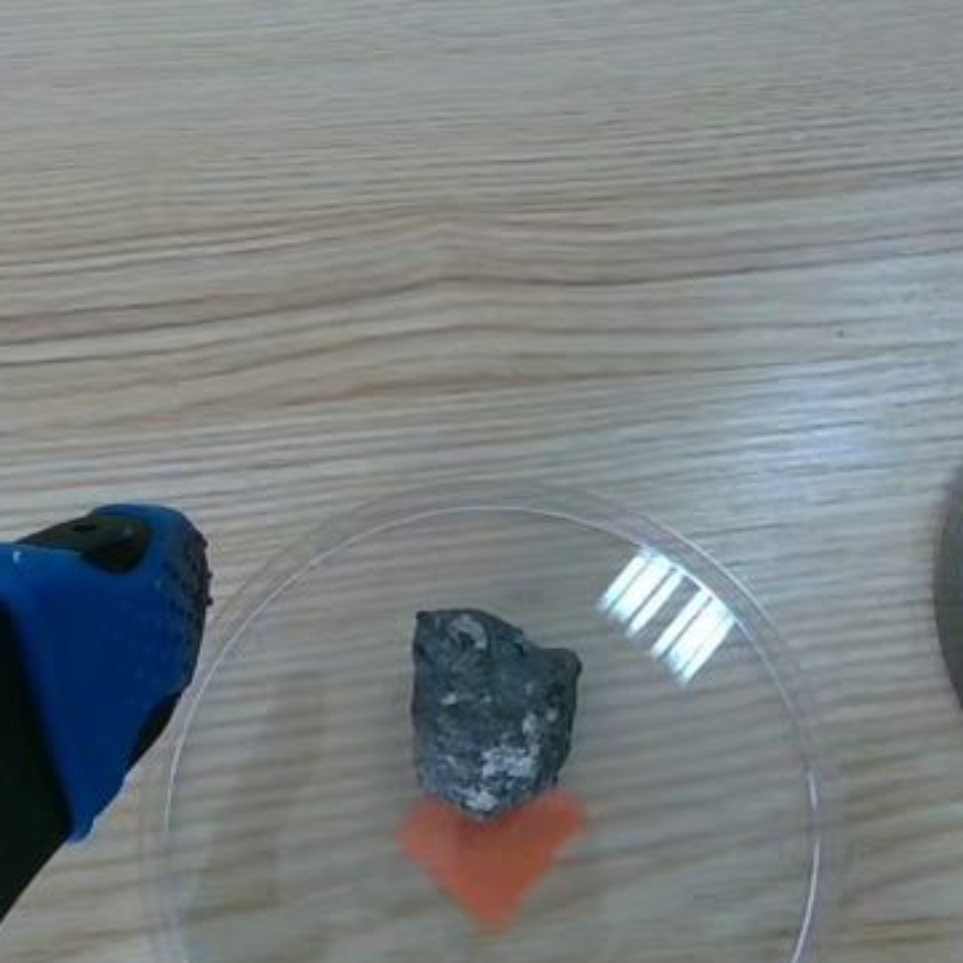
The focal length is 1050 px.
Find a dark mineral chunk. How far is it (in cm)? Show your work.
Pixel: (497, 694)
Endpoints: (491, 815), (498, 620)
Size in the image = sqrt((498 - 491)^2 + (815 - 620)^2) = 195 px
Physical size: about 2.6 cm
Depth = focal length * physical size / size in the image = 1050 * 2.6 / 195 = 14.0 cm
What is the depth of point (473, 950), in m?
0.143
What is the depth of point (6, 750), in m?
0.083
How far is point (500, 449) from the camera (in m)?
0.166
